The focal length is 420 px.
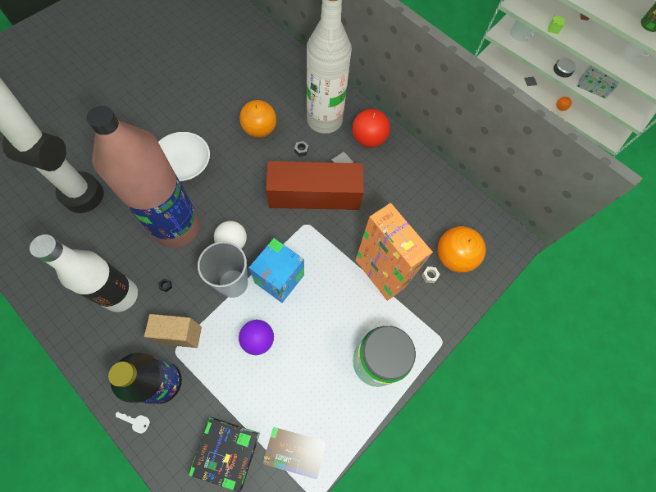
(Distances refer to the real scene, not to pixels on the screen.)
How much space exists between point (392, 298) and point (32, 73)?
2.890 feet

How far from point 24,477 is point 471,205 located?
1.578m

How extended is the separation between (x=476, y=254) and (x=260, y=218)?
1.285 ft

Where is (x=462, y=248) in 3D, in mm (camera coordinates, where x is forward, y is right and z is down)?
(715, 226, 5)

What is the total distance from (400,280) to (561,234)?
0.365m

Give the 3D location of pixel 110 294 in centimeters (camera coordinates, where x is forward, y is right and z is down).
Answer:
(65.0, -33.4, 7.5)

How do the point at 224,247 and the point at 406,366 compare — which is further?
the point at 224,247

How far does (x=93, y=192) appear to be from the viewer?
76.4 centimetres

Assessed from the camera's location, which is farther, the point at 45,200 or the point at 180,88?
the point at 180,88

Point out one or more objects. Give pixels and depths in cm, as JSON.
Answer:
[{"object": "block", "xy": [314, 185], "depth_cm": 75.1}, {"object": "box", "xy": [391, 251], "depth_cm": 60.3}, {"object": "ball", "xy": [256, 337], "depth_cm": 65.9}]

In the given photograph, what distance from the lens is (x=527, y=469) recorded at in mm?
1426

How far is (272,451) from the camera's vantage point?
652 mm

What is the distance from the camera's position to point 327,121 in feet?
2.755

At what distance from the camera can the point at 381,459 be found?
1.416 m

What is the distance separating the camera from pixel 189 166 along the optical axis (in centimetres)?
82.7

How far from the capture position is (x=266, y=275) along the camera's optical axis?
66.5 cm

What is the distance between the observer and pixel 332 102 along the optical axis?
791 millimetres

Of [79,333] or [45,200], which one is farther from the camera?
[45,200]
